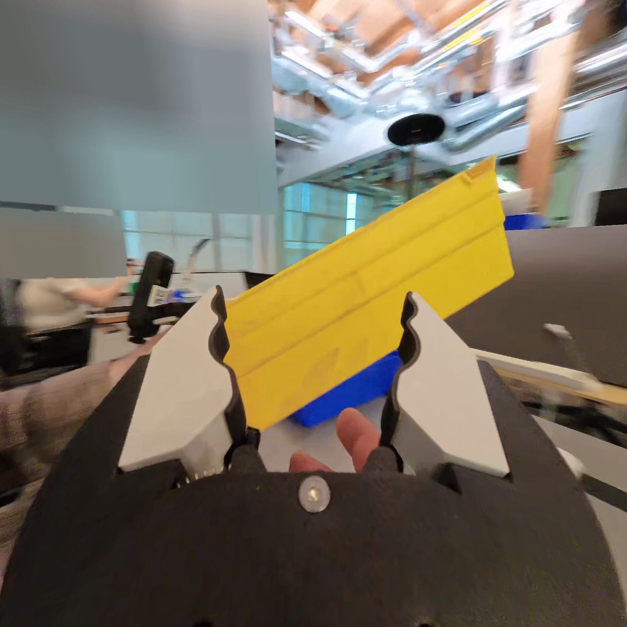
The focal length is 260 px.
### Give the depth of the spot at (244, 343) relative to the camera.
189 millimetres.

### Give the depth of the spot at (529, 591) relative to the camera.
39 millimetres.

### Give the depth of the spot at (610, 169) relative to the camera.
2684 millimetres.

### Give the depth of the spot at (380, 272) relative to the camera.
203 millimetres.

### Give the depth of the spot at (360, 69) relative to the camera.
2797 millimetres.

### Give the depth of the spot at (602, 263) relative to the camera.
432 millimetres.

